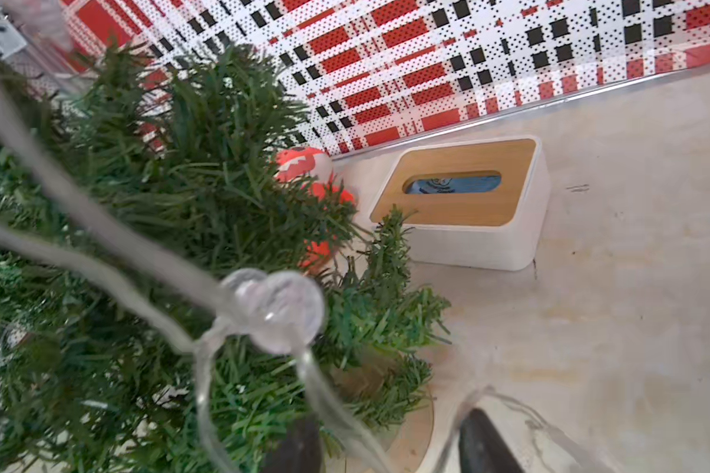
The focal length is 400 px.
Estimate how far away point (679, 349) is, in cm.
28.8
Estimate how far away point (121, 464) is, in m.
0.163
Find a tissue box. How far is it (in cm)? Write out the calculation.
Position in the image: (464, 204)
Opposite edges: (453, 265), (466, 140)
Size in pixels = sqrt((466 - 453)^2 + (265 - 140)^2) = 126 px
Real size ≈ 13.7 cm
Distance = focal length * real size / size in pixels = 400 * 13.7 / 126 = 43.5 cm
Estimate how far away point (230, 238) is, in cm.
17.4
